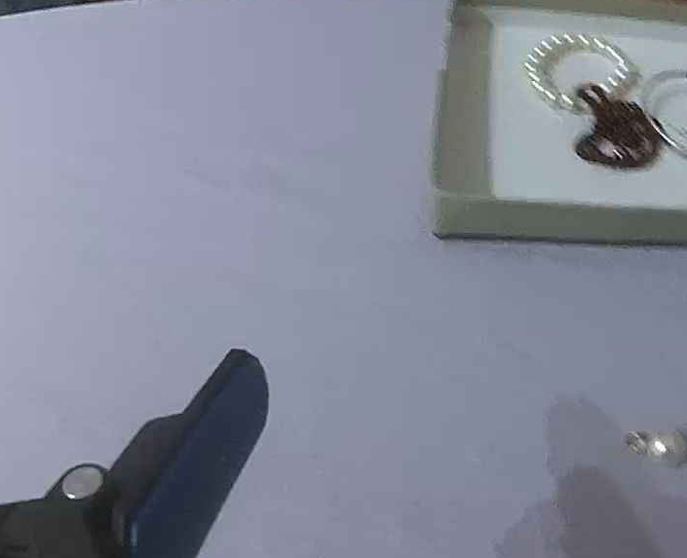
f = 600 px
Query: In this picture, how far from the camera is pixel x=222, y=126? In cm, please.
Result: ~31.4 cm
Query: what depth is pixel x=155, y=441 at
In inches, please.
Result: ~3.5 in
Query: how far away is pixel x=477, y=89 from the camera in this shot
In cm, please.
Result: ~30.9 cm
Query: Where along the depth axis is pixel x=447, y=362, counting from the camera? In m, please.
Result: ~0.216 m
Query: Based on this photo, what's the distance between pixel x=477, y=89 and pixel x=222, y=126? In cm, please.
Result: ~14.1 cm
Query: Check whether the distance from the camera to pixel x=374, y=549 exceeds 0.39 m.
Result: no
